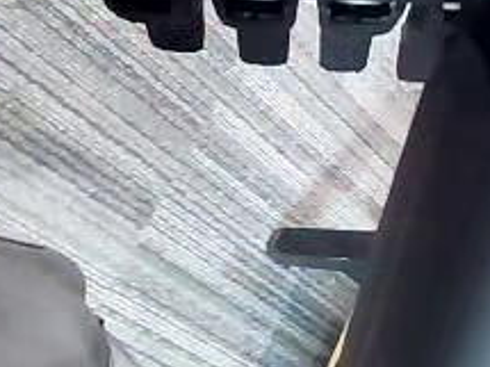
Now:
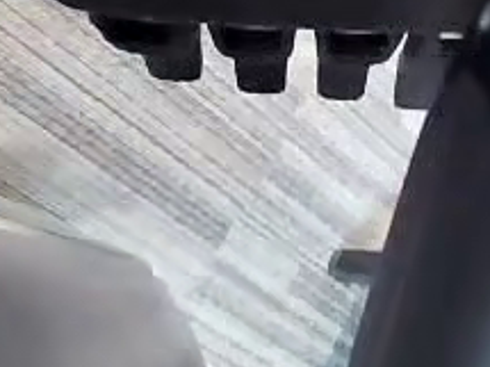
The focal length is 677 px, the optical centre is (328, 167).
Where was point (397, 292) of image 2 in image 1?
on the gripper
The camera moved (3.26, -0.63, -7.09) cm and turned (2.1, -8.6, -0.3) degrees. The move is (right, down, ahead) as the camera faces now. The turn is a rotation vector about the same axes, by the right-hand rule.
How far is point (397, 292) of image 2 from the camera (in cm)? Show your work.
Same point in image 1: it moves with the camera, so can't triangulate
Estimated depth ≈ 5.2 cm
